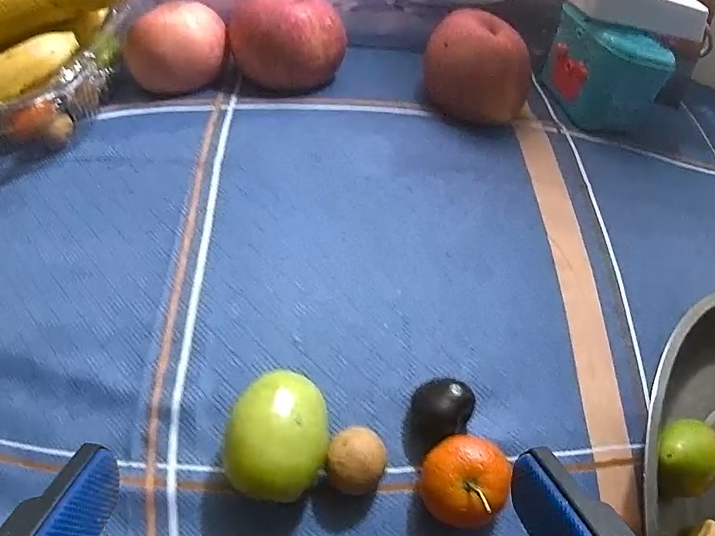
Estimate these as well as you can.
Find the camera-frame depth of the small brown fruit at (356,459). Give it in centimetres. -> About 17 cm
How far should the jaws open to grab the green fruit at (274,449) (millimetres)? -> About 37 mm
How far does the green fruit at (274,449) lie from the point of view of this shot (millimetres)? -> About 158 mm
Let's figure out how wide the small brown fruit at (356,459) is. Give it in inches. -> About 1 in
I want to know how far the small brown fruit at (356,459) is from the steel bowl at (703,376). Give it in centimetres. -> About 22 cm
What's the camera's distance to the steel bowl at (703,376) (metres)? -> About 0.21 m
